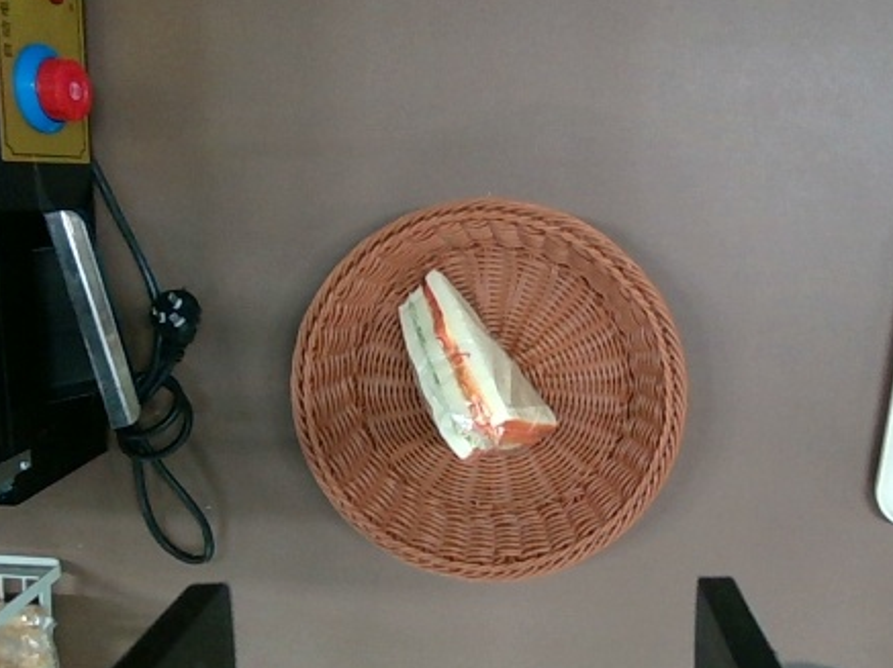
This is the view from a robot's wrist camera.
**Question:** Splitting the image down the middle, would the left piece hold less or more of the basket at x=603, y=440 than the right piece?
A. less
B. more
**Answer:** A. less

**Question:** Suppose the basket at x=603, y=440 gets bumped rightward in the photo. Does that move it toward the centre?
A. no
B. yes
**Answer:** A. no

